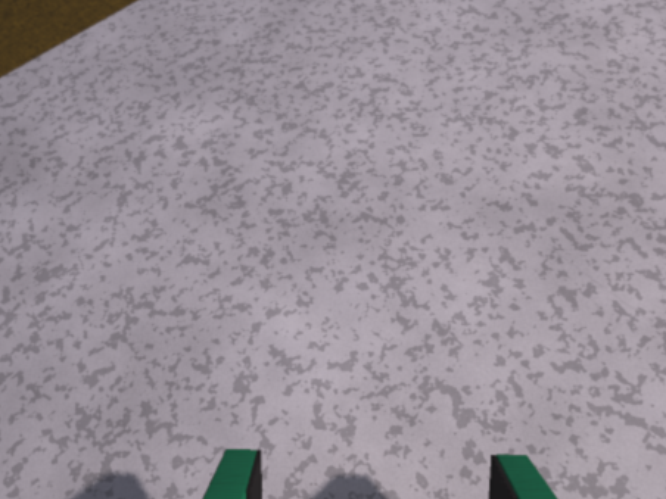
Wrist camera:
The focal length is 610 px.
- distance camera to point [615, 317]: 211 millimetres
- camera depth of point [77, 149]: 294 millimetres
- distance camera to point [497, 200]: 248 millimetres
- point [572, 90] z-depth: 284 millimetres
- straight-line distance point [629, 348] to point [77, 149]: 254 millimetres
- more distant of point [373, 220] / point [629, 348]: point [373, 220]
